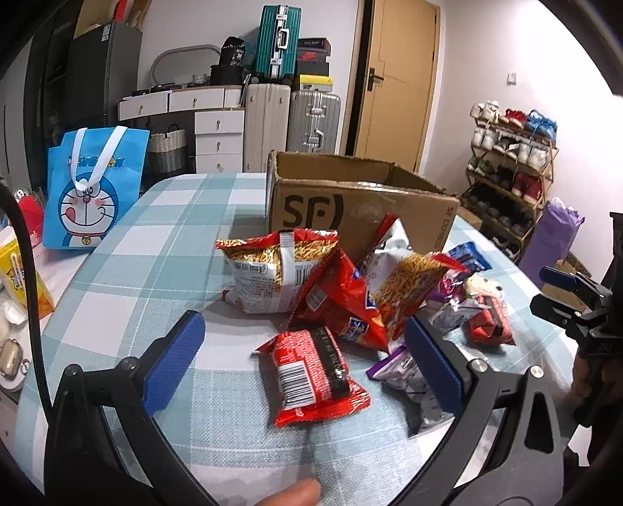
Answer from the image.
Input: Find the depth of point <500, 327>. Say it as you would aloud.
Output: eighteen centimetres
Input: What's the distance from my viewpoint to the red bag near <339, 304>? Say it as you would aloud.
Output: eighteen centimetres
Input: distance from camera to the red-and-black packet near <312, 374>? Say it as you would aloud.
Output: fourteen centimetres
